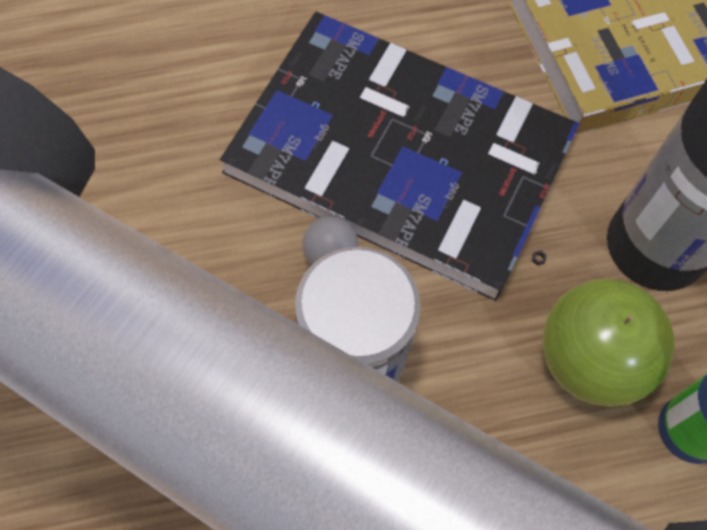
Prompt: For this image, determine the depth of the point at (507,144).
1: 91.7 inches 2: 60.9 inches 3: 26.9 inches 4: 40.4 inches
Response: 3: 26.9 inches

Prompt: How far do you reckon the point at (413,375) is from the book at (401,152)?
1: 3.1 inches 2: 6.6 inches
Response: 2: 6.6 inches

Prompt: Which of the point at (7,227) and the book at (401,152) is at the greater distance from the camera?
1: the point at (7,227) 2: the book at (401,152)
Response: 2: the book at (401,152)

Prompt: Depth of the point at (55,94) from the viewer?
1: 14.2 inches 2: 27.9 inches
Response: 2: 27.9 inches

